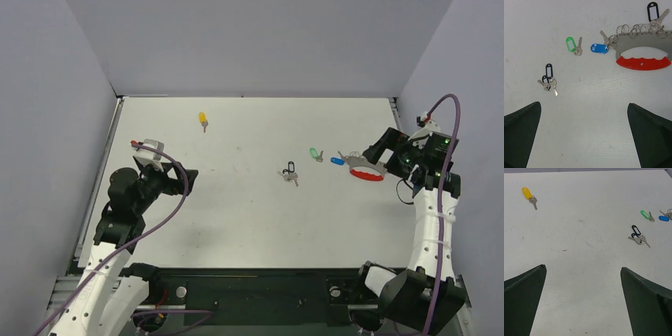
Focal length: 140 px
Operator: Left of the end effector or right of it, where's the black-tagged key seen at column 652, row 11?
(A) right
(B) left
Robot: (A) right
Operator: What is the remaining forward travel for the fingers to reach the black-tagged key seen at column 652, row 11?
(A) 26 centimetres
(B) 15 centimetres
Robot: (A) 26 centimetres
